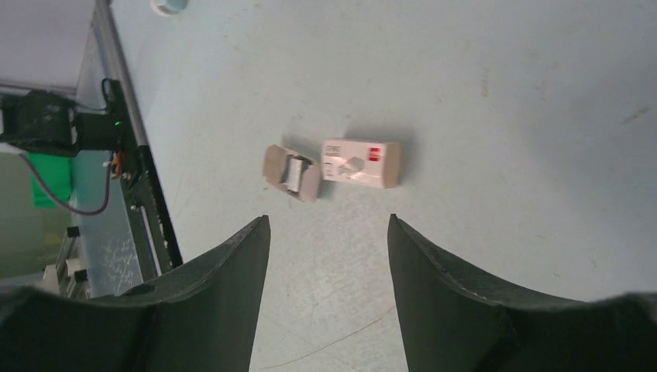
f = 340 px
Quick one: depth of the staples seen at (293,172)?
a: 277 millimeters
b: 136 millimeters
a: 277 millimeters
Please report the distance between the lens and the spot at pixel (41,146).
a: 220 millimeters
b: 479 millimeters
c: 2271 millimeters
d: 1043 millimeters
b: 479 millimeters
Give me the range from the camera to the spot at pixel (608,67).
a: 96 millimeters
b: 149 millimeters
b: 149 millimeters
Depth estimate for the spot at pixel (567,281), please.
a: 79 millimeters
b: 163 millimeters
b: 163 millimeters
